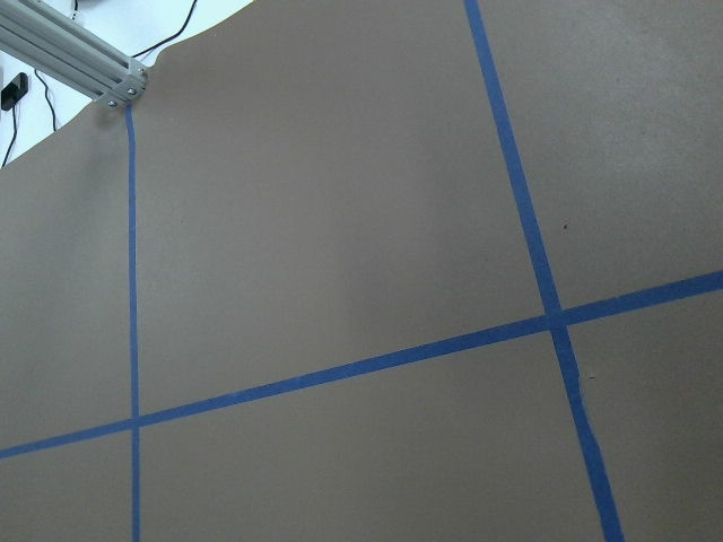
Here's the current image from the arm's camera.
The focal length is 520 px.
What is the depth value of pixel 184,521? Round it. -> 44 centimetres
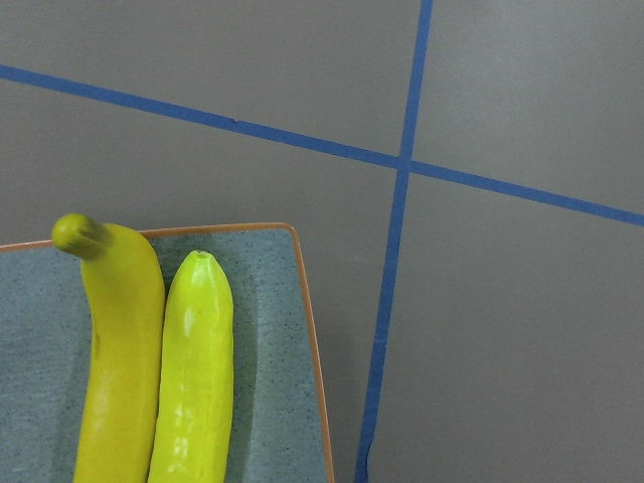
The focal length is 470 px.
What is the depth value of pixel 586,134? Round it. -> 40 centimetres
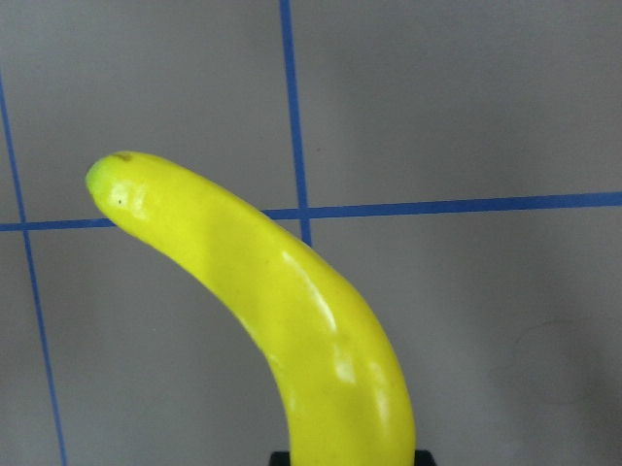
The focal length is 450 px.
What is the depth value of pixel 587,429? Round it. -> 36 centimetres
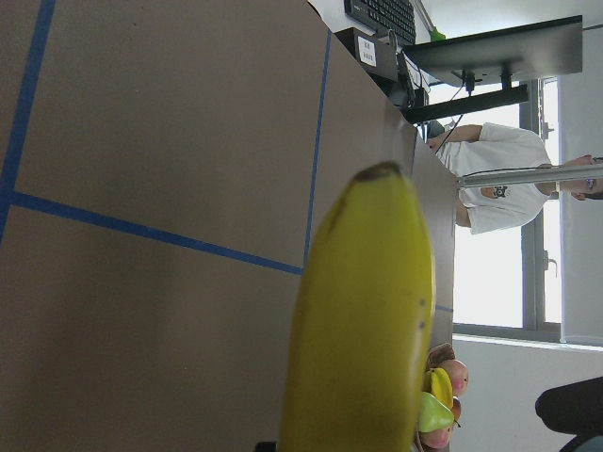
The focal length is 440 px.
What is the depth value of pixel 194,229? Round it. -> 45 centimetres
